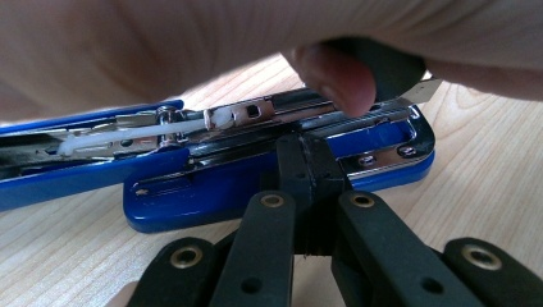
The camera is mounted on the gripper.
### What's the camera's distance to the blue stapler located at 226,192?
Looks like 4.2 inches.

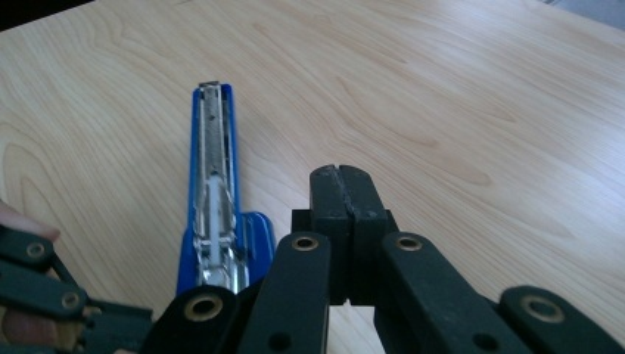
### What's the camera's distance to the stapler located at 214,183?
Looks like 6.5 inches.

